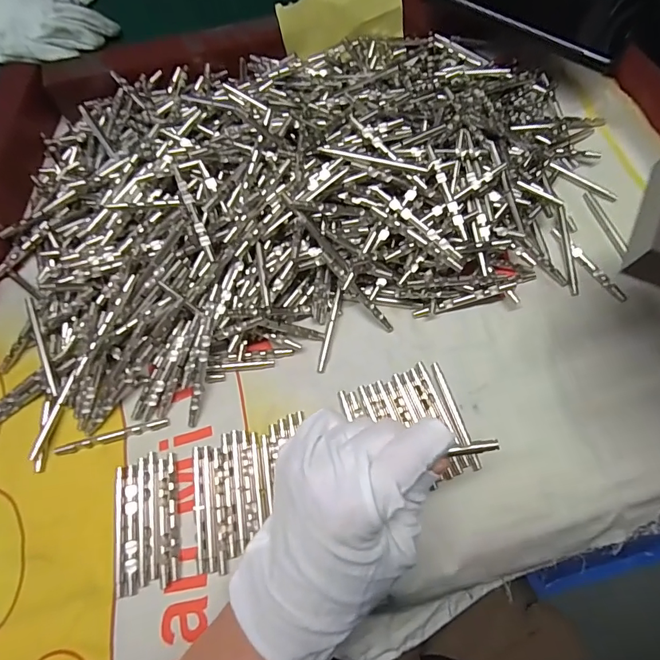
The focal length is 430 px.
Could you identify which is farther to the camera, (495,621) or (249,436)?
(495,621)

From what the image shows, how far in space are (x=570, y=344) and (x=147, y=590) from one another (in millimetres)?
299

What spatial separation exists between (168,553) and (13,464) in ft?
0.375

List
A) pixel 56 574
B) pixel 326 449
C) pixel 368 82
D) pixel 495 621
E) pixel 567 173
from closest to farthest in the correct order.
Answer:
pixel 326 449
pixel 56 574
pixel 368 82
pixel 567 173
pixel 495 621

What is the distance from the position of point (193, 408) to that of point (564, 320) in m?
0.252

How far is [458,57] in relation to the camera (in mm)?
371

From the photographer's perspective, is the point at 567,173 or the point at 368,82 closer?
the point at 368,82

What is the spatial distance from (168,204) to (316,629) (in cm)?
24.7

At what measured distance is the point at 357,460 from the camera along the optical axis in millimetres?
188

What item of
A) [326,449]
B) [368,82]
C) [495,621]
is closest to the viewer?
[326,449]

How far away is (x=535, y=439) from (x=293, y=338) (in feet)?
0.533

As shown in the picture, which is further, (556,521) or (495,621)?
(495,621)

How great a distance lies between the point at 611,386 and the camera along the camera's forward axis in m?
0.277

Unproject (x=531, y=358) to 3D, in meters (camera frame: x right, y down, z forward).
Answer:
(0.132, 0.019, 0.284)

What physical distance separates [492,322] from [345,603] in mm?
193

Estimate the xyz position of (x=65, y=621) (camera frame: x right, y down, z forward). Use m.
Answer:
(-0.144, 0.159, 0.236)

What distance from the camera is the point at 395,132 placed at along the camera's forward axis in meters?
0.290

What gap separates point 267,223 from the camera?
0.888 feet

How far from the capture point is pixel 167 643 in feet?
0.763

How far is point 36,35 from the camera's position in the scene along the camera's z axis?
1.199 feet

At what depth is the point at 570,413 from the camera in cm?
27.0

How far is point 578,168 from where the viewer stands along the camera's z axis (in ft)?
1.092

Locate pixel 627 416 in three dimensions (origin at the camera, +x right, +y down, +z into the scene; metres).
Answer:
(0.186, 0.054, 0.271)
